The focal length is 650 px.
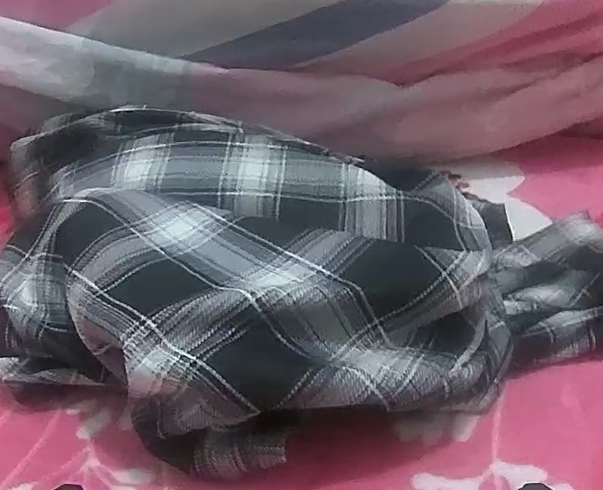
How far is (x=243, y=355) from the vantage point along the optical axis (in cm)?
20.7

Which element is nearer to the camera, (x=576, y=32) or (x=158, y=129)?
(x=158, y=129)

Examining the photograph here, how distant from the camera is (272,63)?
43.6 cm

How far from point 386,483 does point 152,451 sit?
0.275 feet

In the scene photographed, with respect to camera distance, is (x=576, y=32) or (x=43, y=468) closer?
(x=43, y=468)

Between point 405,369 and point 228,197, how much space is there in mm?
123

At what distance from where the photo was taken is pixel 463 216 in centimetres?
28.9

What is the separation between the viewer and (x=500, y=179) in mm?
497

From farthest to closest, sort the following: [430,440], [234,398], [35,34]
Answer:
1. [35,34]
2. [430,440]
3. [234,398]

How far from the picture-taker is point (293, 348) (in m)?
0.213

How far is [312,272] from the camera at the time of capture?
236 millimetres

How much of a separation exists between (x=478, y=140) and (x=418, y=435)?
0.318 metres

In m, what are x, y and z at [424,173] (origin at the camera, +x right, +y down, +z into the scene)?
(0.059, -0.036, 0.314)

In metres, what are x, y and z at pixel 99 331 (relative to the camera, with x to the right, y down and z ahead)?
(-0.070, 0.029, 0.217)

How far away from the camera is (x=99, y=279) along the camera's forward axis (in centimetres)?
23.4

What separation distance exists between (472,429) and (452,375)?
1.40 inches

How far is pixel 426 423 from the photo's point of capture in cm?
24.7

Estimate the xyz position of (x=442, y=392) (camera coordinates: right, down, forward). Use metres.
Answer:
(0.050, 0.051, 0.222)

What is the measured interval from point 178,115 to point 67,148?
0.219ft

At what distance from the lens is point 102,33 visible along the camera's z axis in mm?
419

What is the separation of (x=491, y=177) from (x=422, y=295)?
0.978 ft

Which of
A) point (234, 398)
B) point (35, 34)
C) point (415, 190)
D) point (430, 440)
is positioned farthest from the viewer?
point (35, 34)

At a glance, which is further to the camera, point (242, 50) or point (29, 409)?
point (242, 50)
